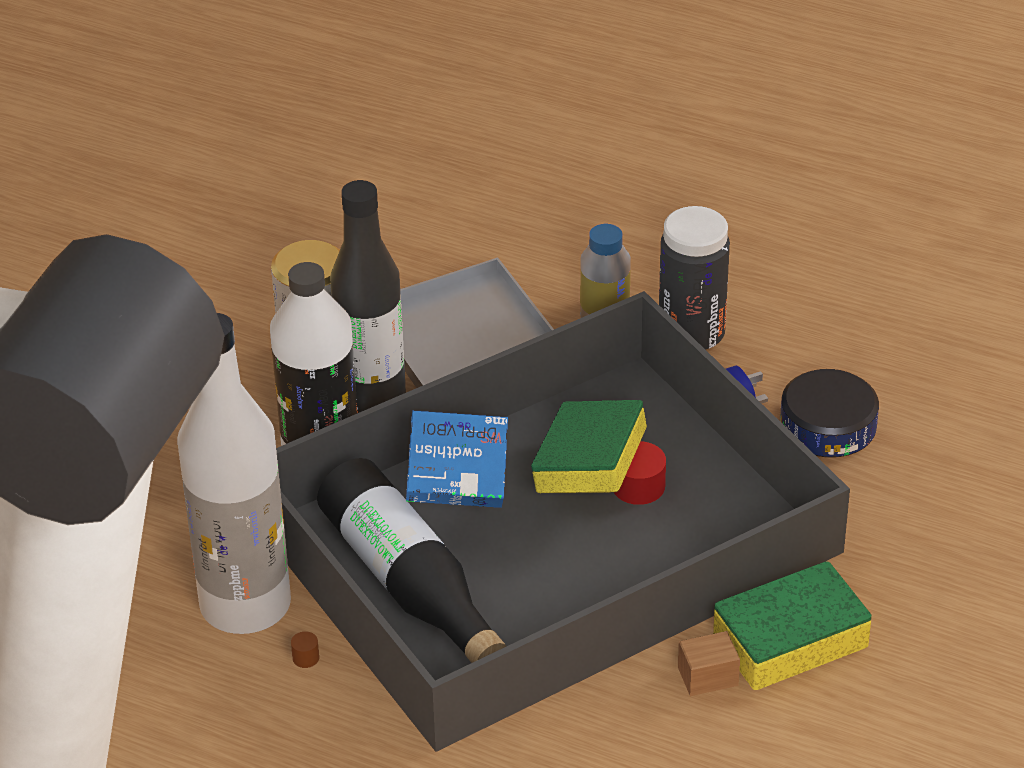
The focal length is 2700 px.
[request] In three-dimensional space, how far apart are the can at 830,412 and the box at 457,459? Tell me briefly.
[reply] Looks like 1.1 ft.
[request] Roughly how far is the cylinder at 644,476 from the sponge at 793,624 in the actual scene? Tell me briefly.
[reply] Straight line: 0.7 ft.
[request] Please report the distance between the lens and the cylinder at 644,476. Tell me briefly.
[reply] It's roughly 7.5 ft from the lens.
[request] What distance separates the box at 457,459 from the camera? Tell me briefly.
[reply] About 7.3 ft.
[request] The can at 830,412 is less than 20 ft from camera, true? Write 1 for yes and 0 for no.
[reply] 1
